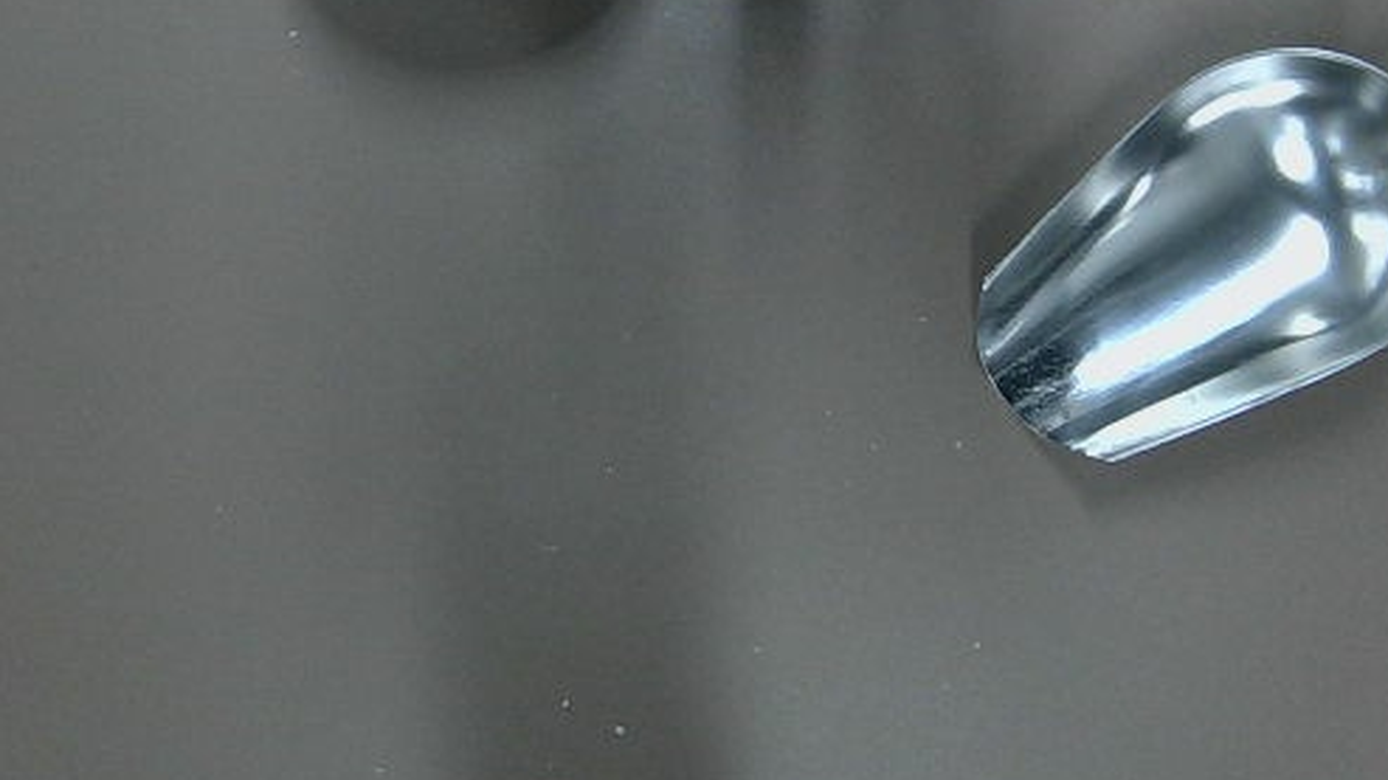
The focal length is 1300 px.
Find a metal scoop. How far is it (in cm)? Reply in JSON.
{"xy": [1262, 235], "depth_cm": 39.9}
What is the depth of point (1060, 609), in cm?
41.4
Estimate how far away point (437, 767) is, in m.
0.42
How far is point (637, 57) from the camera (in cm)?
44.9
